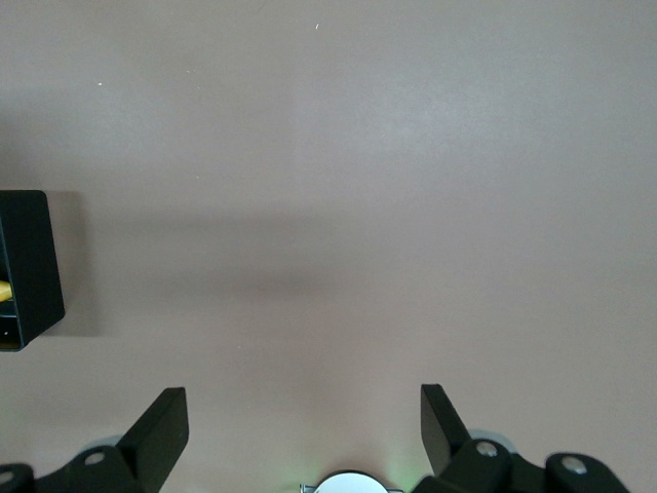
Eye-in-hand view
- Say the depth of the box at pixel (26, 267). Answer in cm. Digits only.
= 58.4
- Now find how far the box at pixel (26, 267) is from the point at (75, 477). Answer in cm. Digits only.
= 62.6
- What is the distance between the camera and the point at (75, 477) in cm? Digits only.
= 9.6
- From the camera's point of view, is the point at (341, 88) or the point at (199, 353) farther away?
= point at (199, 353)
